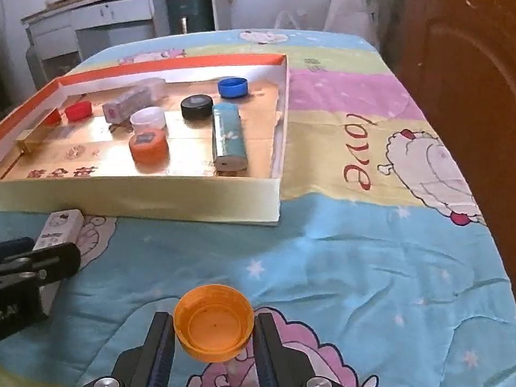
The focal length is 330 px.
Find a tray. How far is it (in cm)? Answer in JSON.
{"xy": [115, 201], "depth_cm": 20.0}
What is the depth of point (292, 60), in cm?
39.8
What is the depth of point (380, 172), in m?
0.21
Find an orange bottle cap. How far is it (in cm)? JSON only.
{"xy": [214, 331], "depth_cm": 12.3}
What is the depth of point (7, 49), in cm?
208.8
